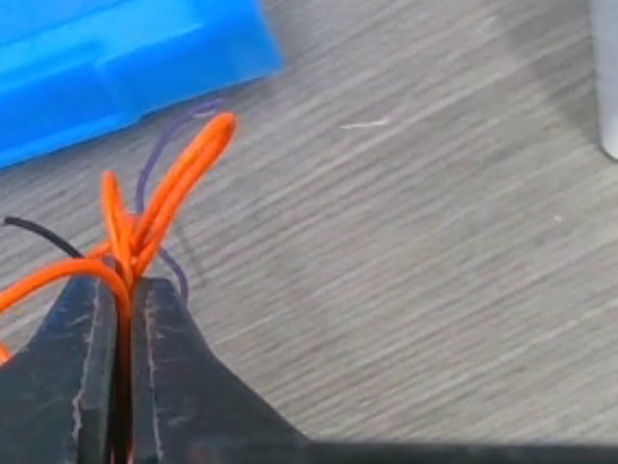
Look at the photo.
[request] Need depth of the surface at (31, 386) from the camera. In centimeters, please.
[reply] 9.4
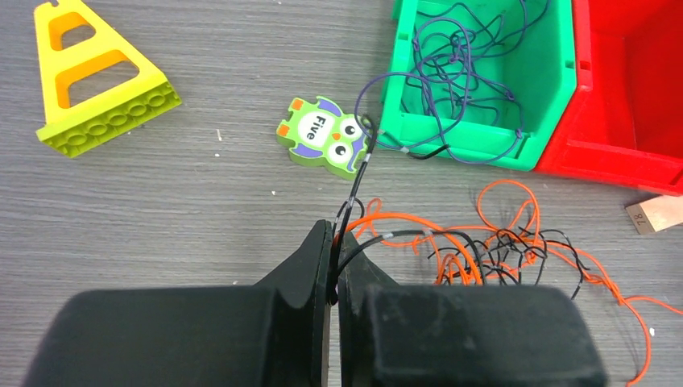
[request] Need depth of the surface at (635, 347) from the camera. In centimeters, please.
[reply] 25.6
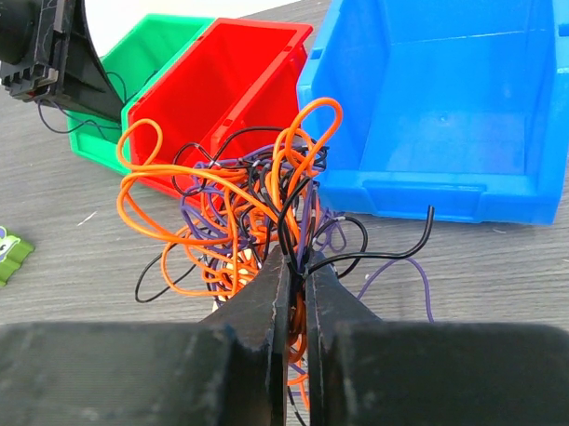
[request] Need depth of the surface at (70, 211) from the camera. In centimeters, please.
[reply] 45.3
